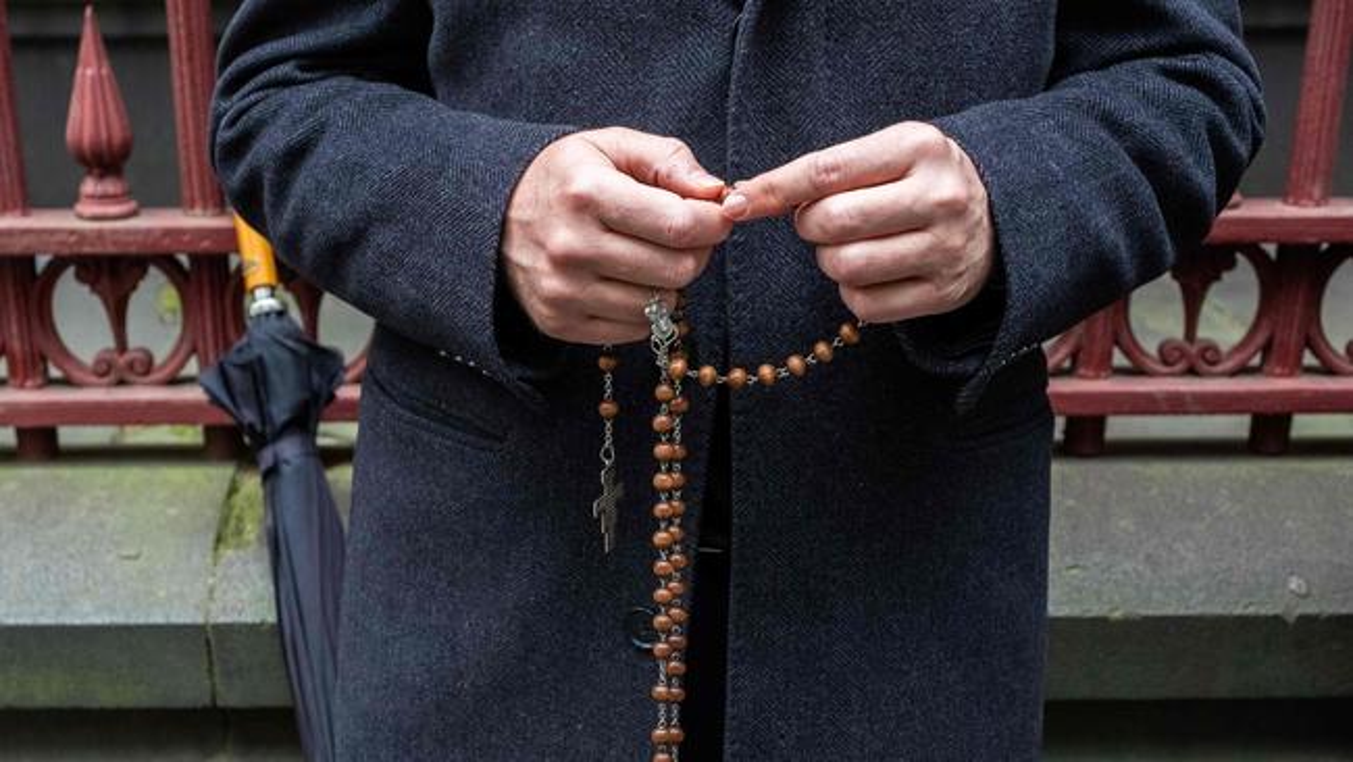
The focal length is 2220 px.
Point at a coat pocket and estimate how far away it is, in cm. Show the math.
Position in the image: (434, 413)
Endpoints: (363, 382), (502, 444)
Size in the image = sqrt((502 - 363)^2 + (444 - 382)^2) = 152 px
Physical size: about 10.5 cm
Depth = focal length * physical size / size in the image = 2220 * 10.5 / 152 = 153.4 cm
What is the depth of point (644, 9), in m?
1.428
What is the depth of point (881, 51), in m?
1.423
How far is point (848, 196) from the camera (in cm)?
126.9
